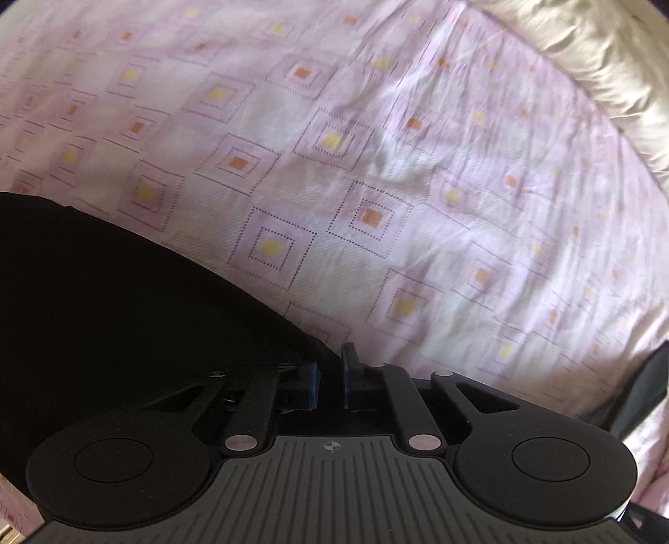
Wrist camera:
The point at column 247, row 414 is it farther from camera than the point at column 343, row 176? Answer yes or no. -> No.
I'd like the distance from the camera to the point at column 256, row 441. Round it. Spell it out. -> Six centimetres.
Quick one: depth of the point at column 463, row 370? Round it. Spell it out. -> Seventeen centimetres.
